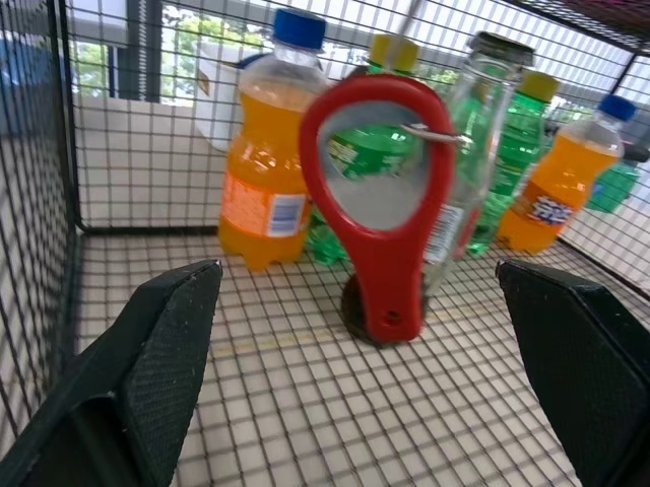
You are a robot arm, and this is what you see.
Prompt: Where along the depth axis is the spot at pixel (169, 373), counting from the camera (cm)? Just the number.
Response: 6.9

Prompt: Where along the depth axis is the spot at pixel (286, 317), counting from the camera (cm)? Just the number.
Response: 25.1

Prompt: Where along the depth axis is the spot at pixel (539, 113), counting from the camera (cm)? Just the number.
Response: 31.4

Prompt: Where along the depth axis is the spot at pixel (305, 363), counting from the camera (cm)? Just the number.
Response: 22.6

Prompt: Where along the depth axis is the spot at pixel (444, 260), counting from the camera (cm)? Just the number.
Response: 21.7

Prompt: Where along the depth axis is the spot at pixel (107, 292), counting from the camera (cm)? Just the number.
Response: 22.8

